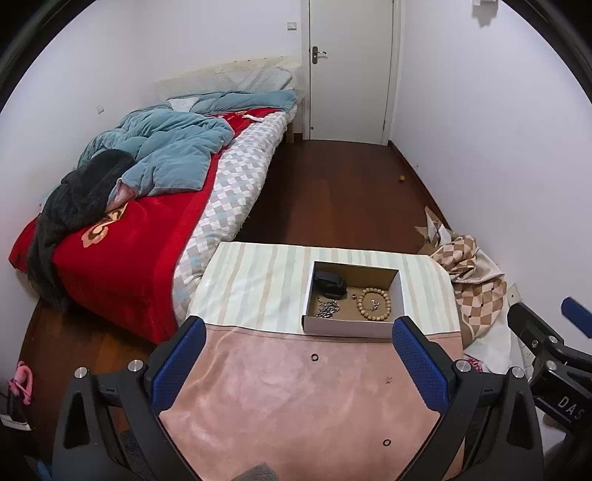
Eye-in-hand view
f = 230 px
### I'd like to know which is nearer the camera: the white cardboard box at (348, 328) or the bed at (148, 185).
white cardboard box

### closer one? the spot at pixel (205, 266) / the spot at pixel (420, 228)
spot at pixel (205, 266)

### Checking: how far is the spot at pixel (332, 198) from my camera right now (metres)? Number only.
1.468

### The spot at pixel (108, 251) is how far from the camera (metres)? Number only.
0.472

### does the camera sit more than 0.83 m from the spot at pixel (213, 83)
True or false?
true

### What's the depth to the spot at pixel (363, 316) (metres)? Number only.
0.425

